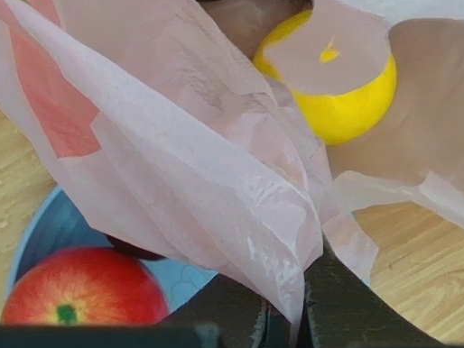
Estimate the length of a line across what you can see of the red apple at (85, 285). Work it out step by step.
True span ≈ 6.5 cm
Endpoints: (13, 286), (158, 285)
Apparent span = √((158 - 13)² + (286 - 285)²) = 145 px
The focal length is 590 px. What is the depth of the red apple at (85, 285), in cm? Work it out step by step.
Distance = focal length × true span / apparent span = 590 × 6.5 / 145 = 26.4 cm
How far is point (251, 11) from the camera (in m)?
0.325
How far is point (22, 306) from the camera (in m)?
0.262
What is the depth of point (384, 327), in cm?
7.8
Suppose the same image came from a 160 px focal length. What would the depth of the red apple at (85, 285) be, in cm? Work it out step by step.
Distance = focal length × true span / apparent span = 160 × 6.5 / 145 = 7.2 cm
